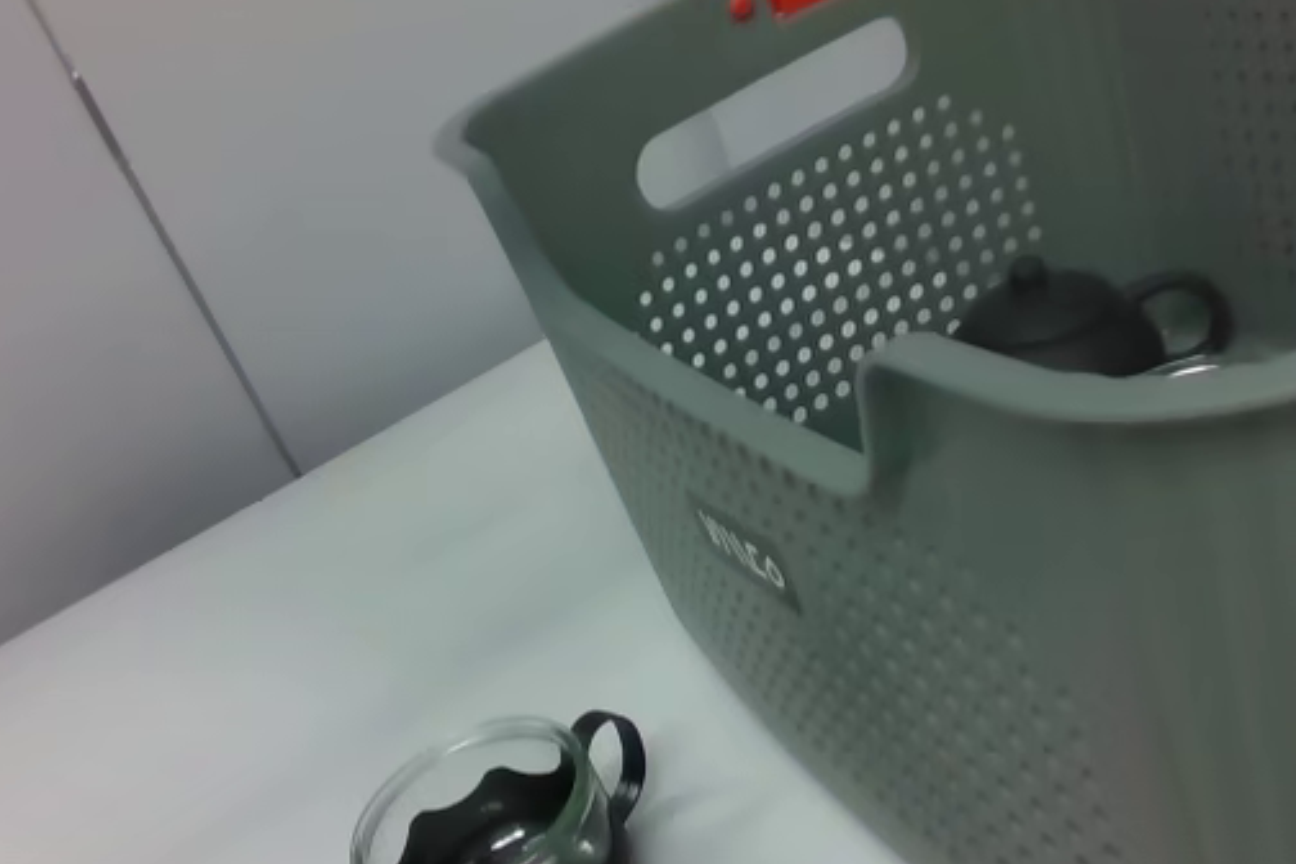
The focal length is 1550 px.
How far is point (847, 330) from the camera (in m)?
0.584
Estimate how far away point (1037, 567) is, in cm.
26.2
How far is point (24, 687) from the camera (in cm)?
72.3
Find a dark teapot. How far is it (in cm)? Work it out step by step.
Location: (1063, 322)
Edges: (970, 307), (1229, 332)
Size in the image = √((1229 - 970)² + (332 - 307)²) = 260 px
Actual size ≈ 9.4 cm
Depth = focal length × actual size / size in the image = 1550 × 9.4 / 260 = 56.0 cm
